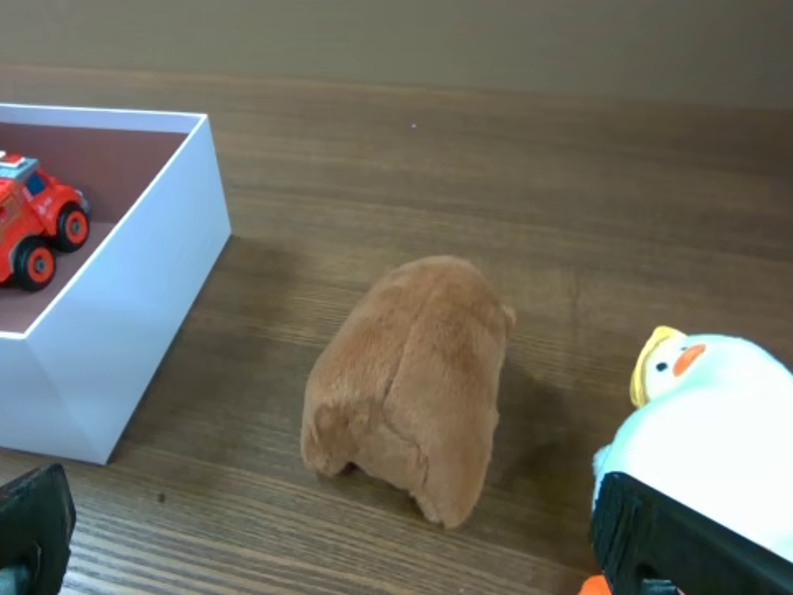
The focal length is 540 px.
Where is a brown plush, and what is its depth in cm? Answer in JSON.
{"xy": [400, 407], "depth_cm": 19.5}
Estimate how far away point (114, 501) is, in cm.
24.5
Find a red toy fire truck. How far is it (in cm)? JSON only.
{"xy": [4, 214], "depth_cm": 31.8}
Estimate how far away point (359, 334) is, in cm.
20.8
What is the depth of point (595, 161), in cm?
45.6
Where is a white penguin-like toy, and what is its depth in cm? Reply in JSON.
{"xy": [752, 453], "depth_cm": 17.1}
